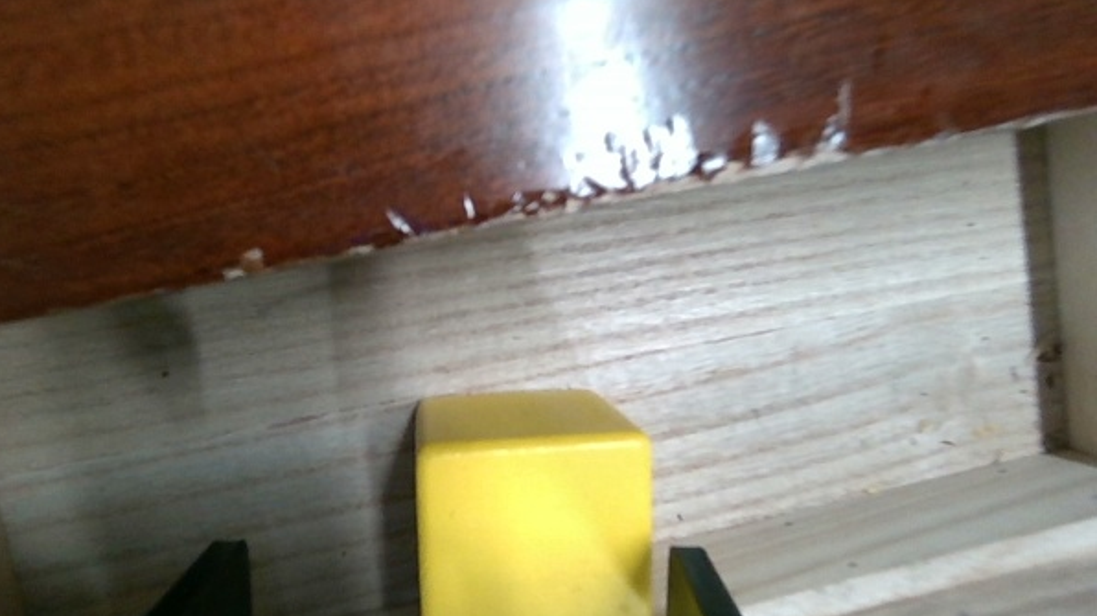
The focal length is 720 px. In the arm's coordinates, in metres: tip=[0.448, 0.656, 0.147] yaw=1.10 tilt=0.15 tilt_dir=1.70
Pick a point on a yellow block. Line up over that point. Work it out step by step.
Yellow block: pixel (534, 526)
Going straight down, the gripper lands at: (465, 563)
Offset right in the image ≈ 0.013 m
Offset up in the image ≈ 0.014 m
Image right, in the arm's axes = (cos(yaw), sin(yaw)) = (cos(1.10), sin(1.10)) = (0.454, 0.891)
Image up, in the arm's axes = (-sin(yaw), cos(yaw)) = (-0.891, 0.454)
Move = offset right * image right + offset up * image up = 0.013 * (0.454, 0.891) + 0.014 * (-0.891, 0.454) = (-0.007, 0.018) m
Goal = tip + move = (0.448, 0.656) + (-0.007, 0.018) = (0.441, 0.674) m
Distance to move = sqrt((-0.007)^2 + 0.018^2) = 0.019 m
Already lined up (within 0.02 m)? 0.019 < 0.02, so yes
